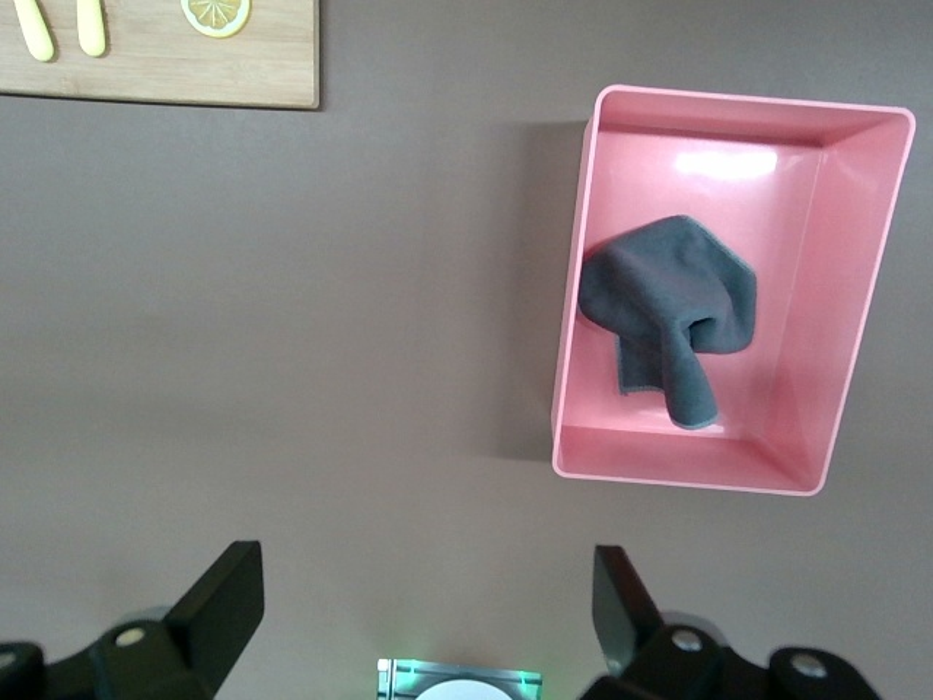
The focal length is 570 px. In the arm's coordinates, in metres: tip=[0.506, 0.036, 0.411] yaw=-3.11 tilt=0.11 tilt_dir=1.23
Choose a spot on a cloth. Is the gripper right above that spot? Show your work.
Cloth: pixel (671, 312)
Spot straight below the gripper: (471, 323)
Offset right in the picture ≈ 0.173 m
Offset up in the picture ≈ 0.022 m
Picture right, in the arm's axes = (cos(yaw), sin(yaw)) = (cos(-3.11), sin(-3.11)) = (-1.000, -0.032)
Picture up, in the arm's axes = (-sin(yaw), cos(yaw)) = (0.032, -1.000)
Move = offset right × picture right + offset up × picture up = 0.173 × (-1.000, -0.032) + 0.022 × (0.032, -1.000) = (-0.172, -0.028) m
Goal = tip + move = (0.506, 0.036) + (-0.172, -0.028) = (0.334, 0.008) m
Length of the move = √((-0.172)² + (-0.028)²) = 0.174 m
Lined up (within 0.02 m)? 0.174 ≥ 0.02, so no
